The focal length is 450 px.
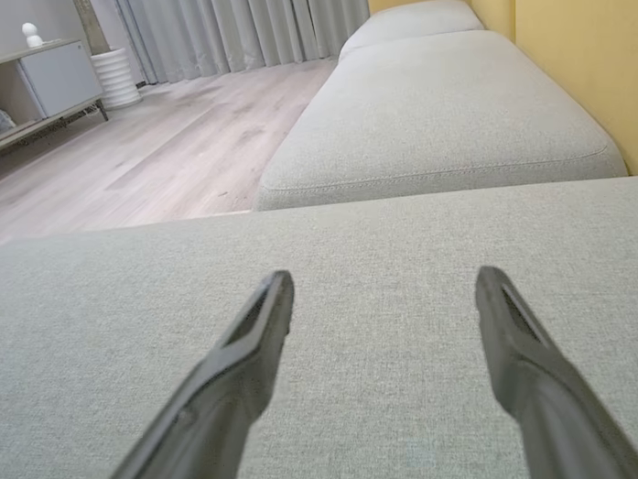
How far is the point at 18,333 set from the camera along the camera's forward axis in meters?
0.406

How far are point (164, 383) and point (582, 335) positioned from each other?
10.59 inches

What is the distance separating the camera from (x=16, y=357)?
0.377 meters

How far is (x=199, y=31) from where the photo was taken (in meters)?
3.788

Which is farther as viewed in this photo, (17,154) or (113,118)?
(113,118)

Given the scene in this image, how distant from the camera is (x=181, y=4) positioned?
3701 millimetres

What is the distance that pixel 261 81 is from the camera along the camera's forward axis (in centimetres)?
331.5

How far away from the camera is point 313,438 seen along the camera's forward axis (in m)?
0.247

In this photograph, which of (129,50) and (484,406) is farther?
(129,50)

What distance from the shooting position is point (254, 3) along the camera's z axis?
11.764 feet

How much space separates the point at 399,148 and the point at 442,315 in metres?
0.413

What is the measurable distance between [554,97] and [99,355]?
75.1 cm

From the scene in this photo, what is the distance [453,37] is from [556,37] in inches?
17.90

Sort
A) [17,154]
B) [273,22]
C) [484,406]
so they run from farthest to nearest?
[273,22]
[17,154]
[484,406]

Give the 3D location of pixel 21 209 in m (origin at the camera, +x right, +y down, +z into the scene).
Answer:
(-1.170, -0.118, 1.927)

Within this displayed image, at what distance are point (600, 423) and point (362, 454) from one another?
0.628 ft

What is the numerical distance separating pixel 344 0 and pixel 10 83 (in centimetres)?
225.8

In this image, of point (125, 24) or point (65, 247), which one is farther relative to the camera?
point (125, 24)

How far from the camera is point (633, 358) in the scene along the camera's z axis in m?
0.234

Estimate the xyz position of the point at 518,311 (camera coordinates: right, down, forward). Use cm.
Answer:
(4.2, 1.5, 9.0)

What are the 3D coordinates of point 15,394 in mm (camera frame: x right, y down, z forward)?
(-213, 109, 339)

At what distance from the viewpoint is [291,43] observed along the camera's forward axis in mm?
3690

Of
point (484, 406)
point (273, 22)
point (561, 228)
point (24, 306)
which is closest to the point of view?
point (484, 406)
